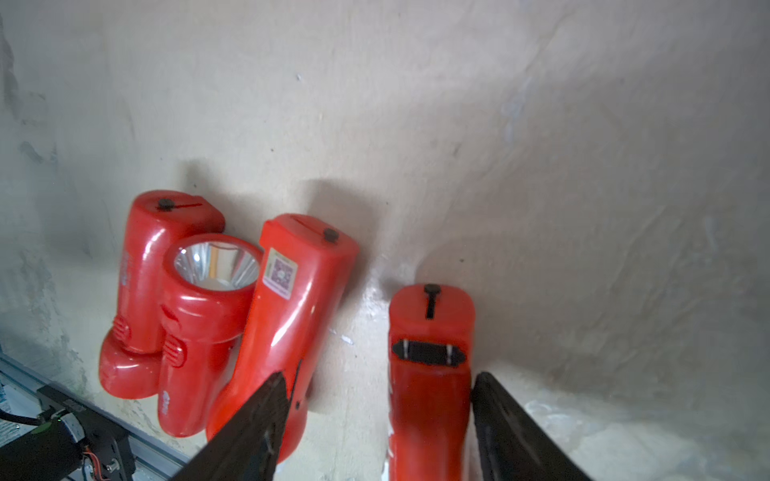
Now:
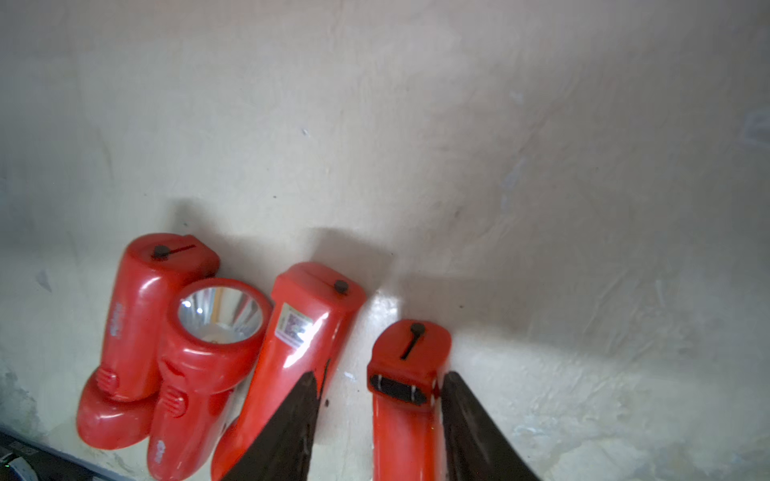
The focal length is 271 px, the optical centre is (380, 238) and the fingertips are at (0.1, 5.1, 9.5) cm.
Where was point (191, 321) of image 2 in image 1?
[189, 270]
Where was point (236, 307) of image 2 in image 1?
[233, 262]
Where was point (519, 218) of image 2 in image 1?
[526, 151]
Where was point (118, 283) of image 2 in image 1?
[127, 233]
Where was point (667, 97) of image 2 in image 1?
out of view
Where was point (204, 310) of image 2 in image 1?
[202, 262]
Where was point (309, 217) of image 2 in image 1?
[304, 168]
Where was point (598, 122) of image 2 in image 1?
[623, 23]
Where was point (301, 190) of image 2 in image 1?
[296, 141]
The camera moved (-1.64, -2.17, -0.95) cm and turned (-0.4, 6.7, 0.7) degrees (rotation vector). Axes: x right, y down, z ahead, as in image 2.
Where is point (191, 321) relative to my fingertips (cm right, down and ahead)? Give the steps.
In image 1: (189, 270)
Lens distortion: small
With the camera's turn undone = (189, 270) rotated by (0.4, -6.7, -0.7) degrees = (138, 274)
Parallax in x = 138 - 191 = -53 px
Pixels from centre = 138 - 380 = -242 px
Depth = (focal length * move right - pixels from centre * move ahead) / parallax = (271 * (-1.64) - (-242) * (-0.95)) / (-53) = (-444.44 - 229.9) / (-53) = -674.34 / (-53) = 12.7 cm
Right of the camera: about -8.9 cm
Down from the camera: about 3.7 cm
Offset = (right, down, depth) - fingertips = (-8.9, 3.7, 12.7) - (0.1, 5.1, 9.5) = (-9.0, -1.4, 3.2) cm
Between the fingers? no
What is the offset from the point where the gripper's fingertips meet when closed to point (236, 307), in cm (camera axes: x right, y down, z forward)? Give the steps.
In image 1: (233, 262)
Lens distortion: small
With the camera's turn undone = (233, 262) rotated by (0.4, -6.7, -0.7) degrees = (189, 264)
Parallax in x = 189 - 236 = -47 px
Pixels from centre = 189 - 380 = -191 px
Depth = (focal length * move right - pixels from centre * move ahead) / parallax = (271 * (-1.64) - (-191) * (-0.95)) / (-47) = (-444.44 - 181.45) / (-47) = -625.89 / (-47) = 13.3 cm
Right of the camera: about -7.1 cm
Down from the camera: about 3.2 cm
Offset = (right, down, depth) - fingertips = (-7.1, 3.2, 13.3) - (0.1, 5.1, 9.5) = (-7.2, -1.9, 3.8) cm
Between the fingers? no
